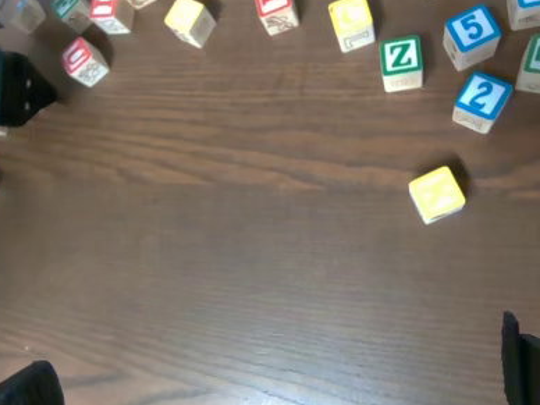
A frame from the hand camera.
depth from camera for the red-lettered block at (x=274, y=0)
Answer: 38.4 cm.
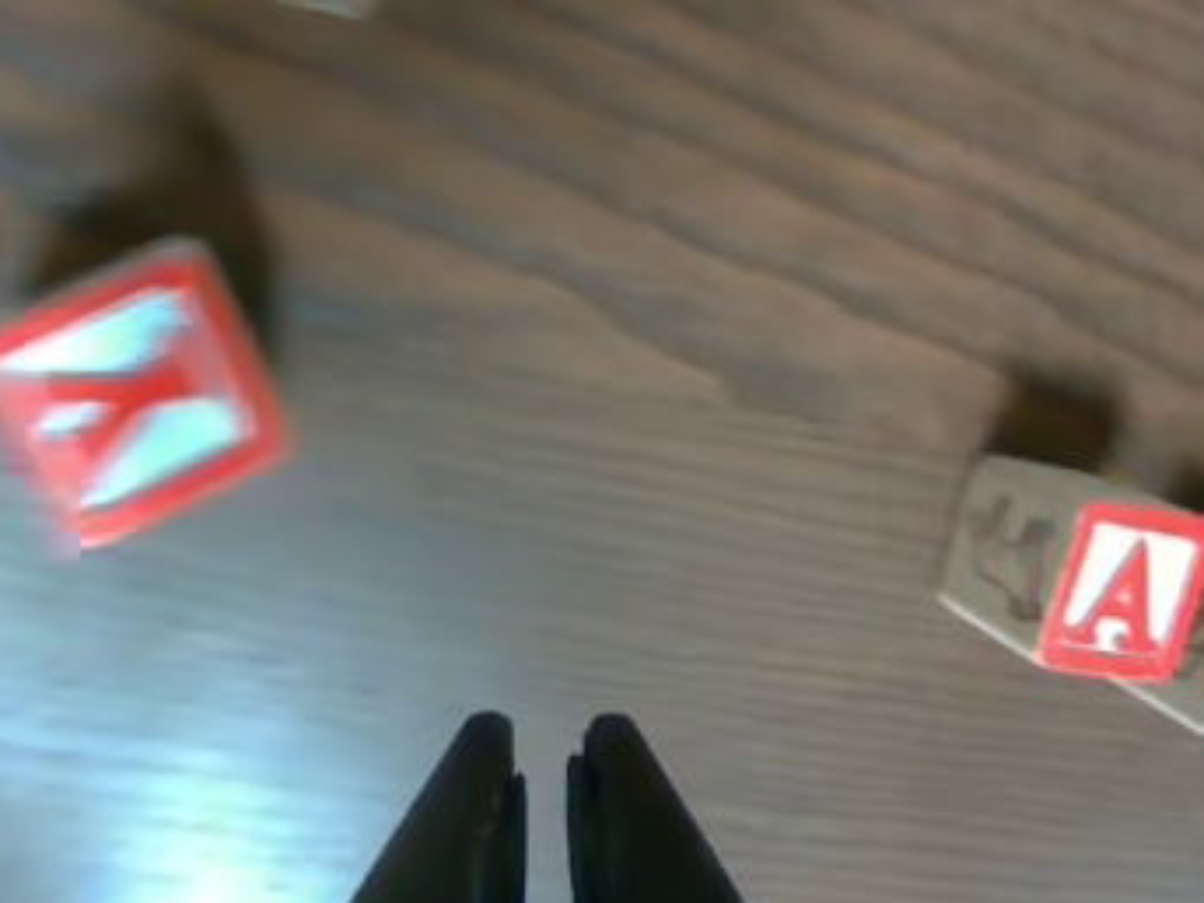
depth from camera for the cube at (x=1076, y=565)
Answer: 18.6 cm.
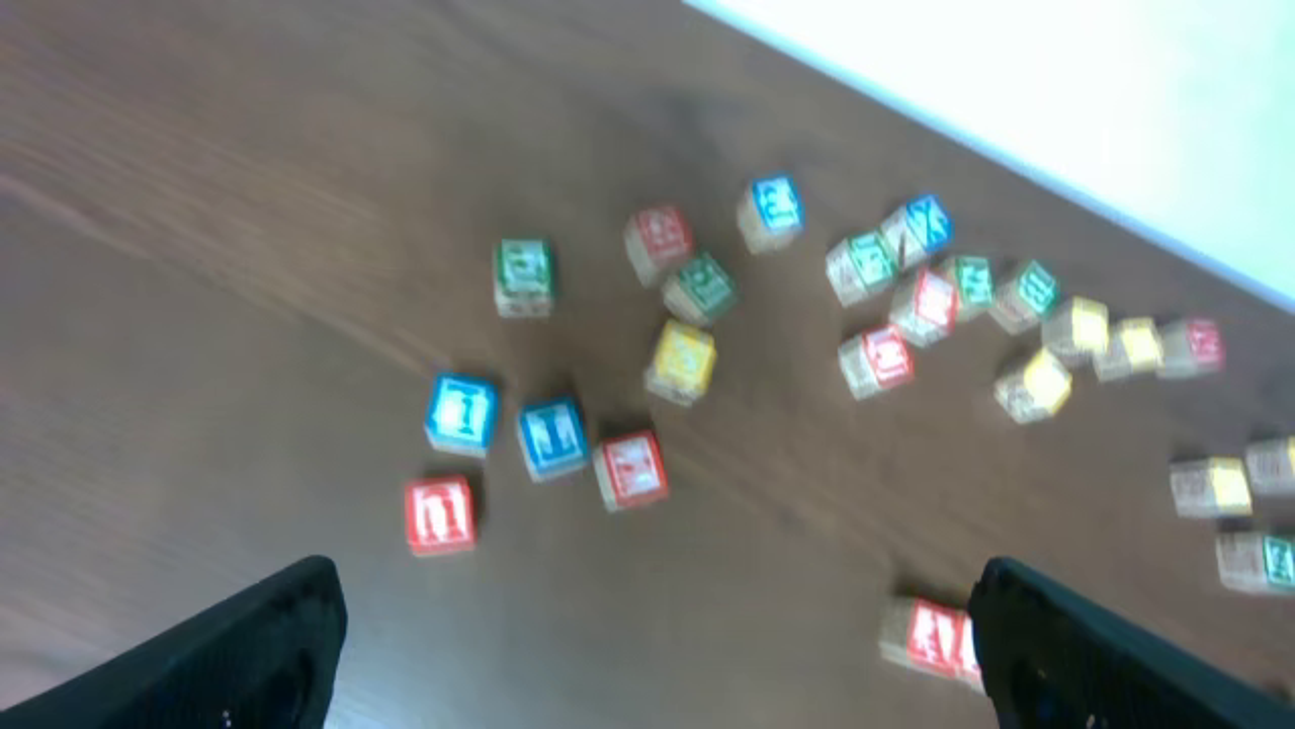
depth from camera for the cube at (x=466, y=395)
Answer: 34.2 cm.
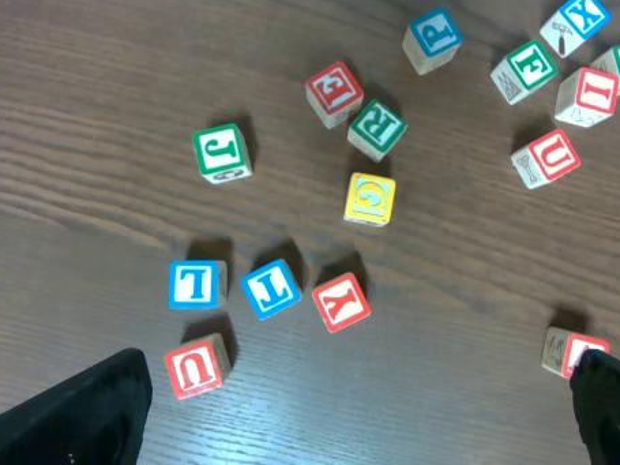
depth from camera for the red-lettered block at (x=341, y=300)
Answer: 28.6 cm.
